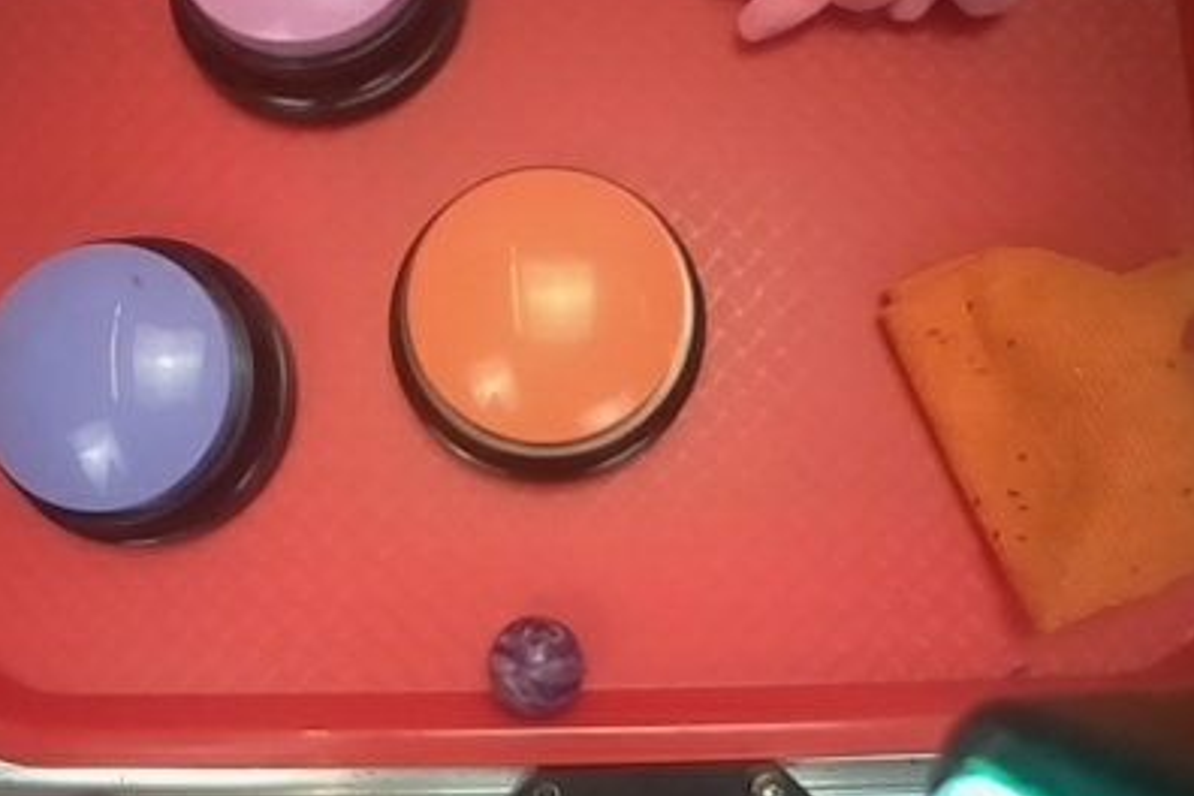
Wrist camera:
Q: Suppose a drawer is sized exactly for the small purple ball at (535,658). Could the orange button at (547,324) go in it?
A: no
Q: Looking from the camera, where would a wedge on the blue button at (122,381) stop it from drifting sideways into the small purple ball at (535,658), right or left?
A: right
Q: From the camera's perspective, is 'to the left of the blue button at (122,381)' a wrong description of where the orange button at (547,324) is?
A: yes
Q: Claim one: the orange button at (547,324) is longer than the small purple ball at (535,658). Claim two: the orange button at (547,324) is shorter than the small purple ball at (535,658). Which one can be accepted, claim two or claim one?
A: claim one
